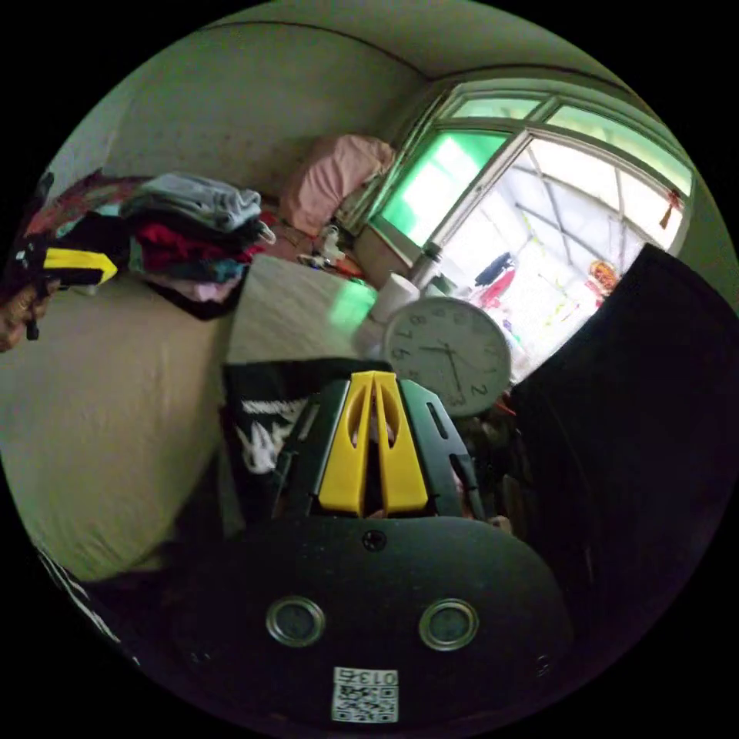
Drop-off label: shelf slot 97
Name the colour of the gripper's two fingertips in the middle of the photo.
The fingertips are yellow.
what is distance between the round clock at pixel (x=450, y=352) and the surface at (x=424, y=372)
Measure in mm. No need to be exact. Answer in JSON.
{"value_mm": 93}
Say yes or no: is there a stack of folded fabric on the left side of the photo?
Yes, there is.
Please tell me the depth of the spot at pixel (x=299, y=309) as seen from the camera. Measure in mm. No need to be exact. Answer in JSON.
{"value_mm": 561}
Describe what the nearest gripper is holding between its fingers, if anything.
The gripper doesn't appear to be holding anything between its fingers.
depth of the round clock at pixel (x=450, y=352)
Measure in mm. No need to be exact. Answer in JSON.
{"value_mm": 545}
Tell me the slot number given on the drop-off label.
The drop-off label gives slot 97.
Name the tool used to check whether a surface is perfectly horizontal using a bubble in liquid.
A spirit level.
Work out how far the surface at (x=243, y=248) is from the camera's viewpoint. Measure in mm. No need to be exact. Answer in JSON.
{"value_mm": 451}
